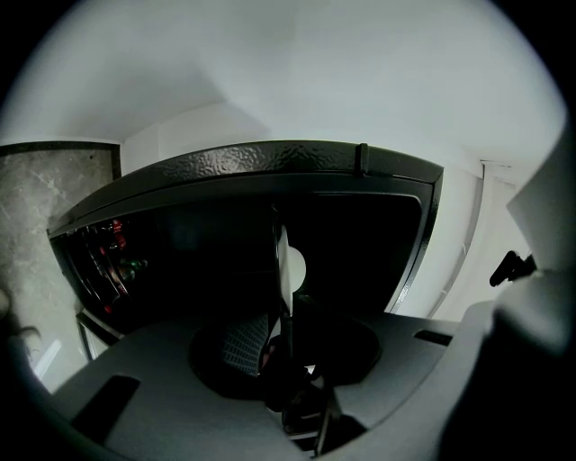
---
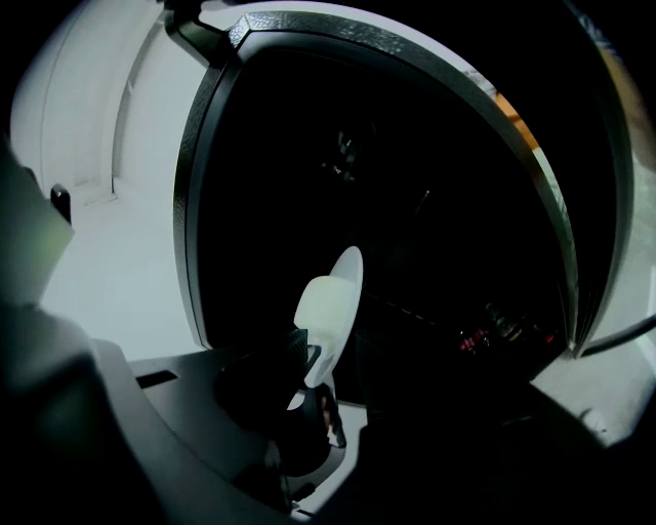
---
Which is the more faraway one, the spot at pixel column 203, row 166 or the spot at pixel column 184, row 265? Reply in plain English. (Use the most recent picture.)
That would be the spot at pixel column 184, row 265.

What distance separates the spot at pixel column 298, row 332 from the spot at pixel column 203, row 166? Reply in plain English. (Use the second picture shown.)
Roughly 11.7 cm in a straight line.

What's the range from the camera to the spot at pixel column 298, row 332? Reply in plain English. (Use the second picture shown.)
It's roughly 9.4 cm from the lens.

